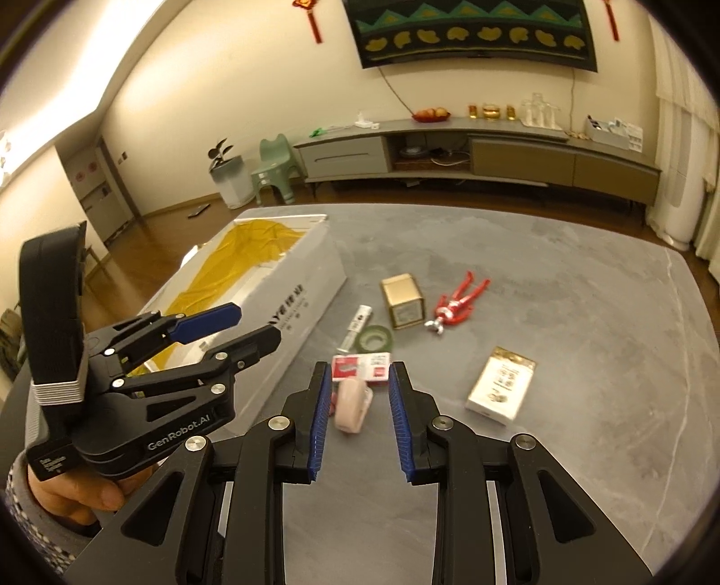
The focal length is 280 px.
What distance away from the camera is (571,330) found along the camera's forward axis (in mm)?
286

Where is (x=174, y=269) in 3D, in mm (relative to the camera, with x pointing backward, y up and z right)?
(-1832, 225, -1418)

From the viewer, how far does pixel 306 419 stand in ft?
0.273

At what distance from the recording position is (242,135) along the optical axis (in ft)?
6.770

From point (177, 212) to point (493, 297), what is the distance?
13.219 ft

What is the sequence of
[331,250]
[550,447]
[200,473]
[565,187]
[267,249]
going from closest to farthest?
1. [200,473]
2. [550,447]
3. [331,250]
4. [267,249]
5. [565,187]

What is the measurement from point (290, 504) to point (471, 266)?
41.5 centimetres

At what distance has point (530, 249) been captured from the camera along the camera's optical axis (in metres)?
0.409

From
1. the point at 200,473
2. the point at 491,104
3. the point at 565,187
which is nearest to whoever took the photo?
the point at 200,473

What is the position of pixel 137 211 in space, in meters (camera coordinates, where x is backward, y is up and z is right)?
(-3.951, 1.671, -4.225)

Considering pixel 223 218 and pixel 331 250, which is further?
pixel 223 218

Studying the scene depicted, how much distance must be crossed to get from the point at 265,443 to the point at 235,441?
0.013 metres

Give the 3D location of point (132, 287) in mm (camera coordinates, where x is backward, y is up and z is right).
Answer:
(-1905, 97, -2024)

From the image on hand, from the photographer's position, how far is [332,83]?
1.485 m

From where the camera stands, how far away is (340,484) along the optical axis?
0.779 feet

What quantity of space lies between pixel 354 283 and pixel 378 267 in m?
0.050

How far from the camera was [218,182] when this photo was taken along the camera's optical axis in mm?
2136

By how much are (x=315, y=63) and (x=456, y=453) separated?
7.044 ft

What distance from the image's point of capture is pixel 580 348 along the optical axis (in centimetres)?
26.3

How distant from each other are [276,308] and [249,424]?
5.92 inches

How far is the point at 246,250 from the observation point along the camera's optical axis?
52.4 cm

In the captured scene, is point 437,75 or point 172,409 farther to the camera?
point 437,75

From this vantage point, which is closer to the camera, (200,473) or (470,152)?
(200,473)
